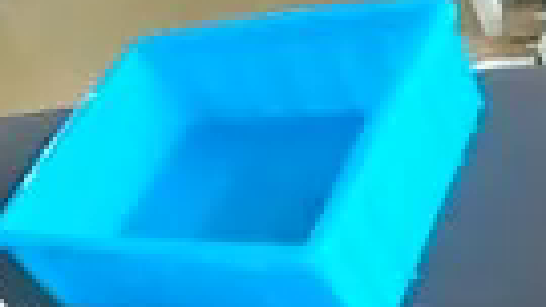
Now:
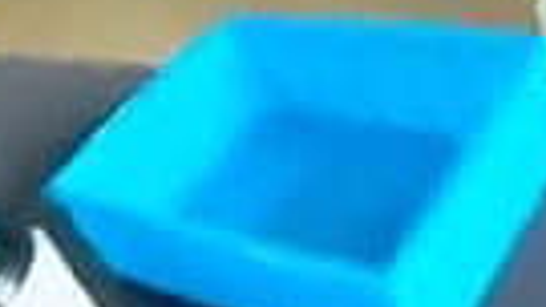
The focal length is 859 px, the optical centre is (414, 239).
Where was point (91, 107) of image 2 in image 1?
[23, 155]
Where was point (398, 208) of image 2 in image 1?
[320, 185]
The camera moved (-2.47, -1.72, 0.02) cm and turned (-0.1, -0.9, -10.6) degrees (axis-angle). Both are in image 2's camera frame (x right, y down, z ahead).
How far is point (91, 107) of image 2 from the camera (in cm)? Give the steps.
Match in image 1: (23, 155)
Lens distortion: too large to triangulate
Depth ≈ 64.4 cm
